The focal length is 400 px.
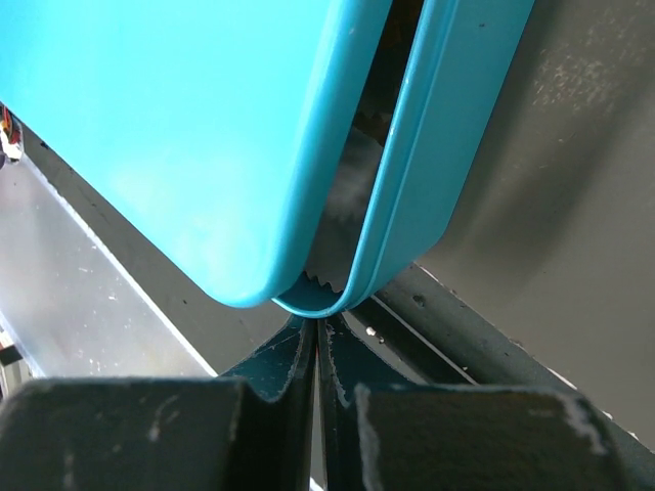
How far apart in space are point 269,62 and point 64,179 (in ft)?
0.99

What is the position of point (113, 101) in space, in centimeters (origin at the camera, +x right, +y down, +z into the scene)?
(-6.4, -4.4, 11.9)

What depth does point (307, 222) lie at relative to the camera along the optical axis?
9.0 cm

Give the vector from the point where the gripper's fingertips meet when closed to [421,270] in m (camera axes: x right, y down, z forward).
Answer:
(0.041, -0.012, 0.009)

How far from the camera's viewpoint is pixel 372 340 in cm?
18.0

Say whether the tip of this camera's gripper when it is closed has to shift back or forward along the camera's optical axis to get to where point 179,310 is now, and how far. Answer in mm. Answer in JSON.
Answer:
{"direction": "forward", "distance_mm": 117}

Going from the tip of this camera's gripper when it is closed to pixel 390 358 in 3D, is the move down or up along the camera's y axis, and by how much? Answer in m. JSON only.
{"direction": "down", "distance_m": 0.028}

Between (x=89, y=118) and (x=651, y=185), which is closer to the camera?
(x=651, y=185)

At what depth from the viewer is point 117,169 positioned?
0.12 meters

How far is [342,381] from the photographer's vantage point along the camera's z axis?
7.4 centimetres

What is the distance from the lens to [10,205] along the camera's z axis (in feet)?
1.37

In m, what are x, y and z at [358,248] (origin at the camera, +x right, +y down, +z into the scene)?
(0.007, 0.000, 0.094)

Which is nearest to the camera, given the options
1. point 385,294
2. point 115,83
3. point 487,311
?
point 115,83

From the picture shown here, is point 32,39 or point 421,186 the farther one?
point 32,39

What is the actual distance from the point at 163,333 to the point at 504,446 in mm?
297

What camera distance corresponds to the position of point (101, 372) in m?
0.40

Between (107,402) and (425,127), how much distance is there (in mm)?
77

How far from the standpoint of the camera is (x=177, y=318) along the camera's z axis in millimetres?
271

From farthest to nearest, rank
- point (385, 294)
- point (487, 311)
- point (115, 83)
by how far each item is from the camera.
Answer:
point (385, 294) → point (487, 311) → point (115, 83)

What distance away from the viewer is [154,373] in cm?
32.3

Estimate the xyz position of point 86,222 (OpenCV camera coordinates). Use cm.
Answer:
(-18.9, -2.1, 31.2)

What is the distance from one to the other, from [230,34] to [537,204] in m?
0.10

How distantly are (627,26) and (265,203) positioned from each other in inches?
3.91

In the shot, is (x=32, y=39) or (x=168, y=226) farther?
(x=32, y=39)

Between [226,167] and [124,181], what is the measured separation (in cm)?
4.7

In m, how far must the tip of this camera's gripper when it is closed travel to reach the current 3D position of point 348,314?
0.04

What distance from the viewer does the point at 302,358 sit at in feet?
0.29
